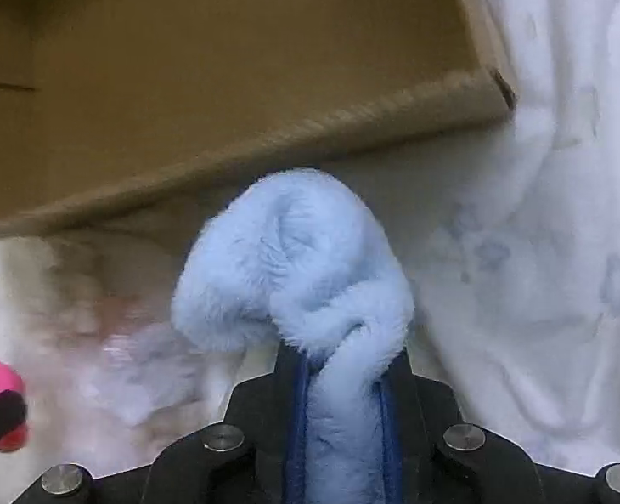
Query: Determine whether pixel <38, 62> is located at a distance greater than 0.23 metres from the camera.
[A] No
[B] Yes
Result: [B] Yes
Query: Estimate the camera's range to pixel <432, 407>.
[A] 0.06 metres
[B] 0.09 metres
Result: [B] 0.09 metres
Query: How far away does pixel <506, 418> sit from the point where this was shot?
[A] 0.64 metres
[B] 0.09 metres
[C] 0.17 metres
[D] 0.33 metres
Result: [C] 0.17 metres
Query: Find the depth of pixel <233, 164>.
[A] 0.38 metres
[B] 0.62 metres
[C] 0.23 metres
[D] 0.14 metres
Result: [D] 0.14 metres
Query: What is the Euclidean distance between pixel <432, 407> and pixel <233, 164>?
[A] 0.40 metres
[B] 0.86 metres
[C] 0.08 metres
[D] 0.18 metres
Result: [C] 0.08 metres
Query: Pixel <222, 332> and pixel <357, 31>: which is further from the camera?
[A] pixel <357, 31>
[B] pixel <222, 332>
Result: [A] pixel <357, 31>
